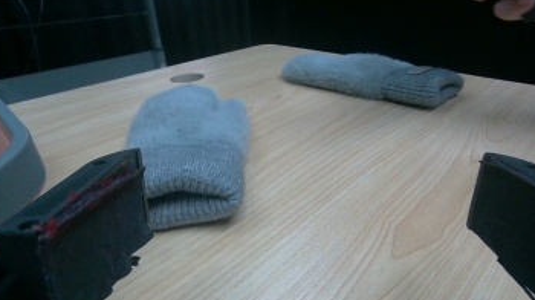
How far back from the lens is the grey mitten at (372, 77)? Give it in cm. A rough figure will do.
The camera is separated from the grey mitten at (372, 77) by 38 centimeters.
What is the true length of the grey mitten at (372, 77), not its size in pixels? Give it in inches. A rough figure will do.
Along its longest axis, the grey mitten at (372, 77) measures 8 inches.
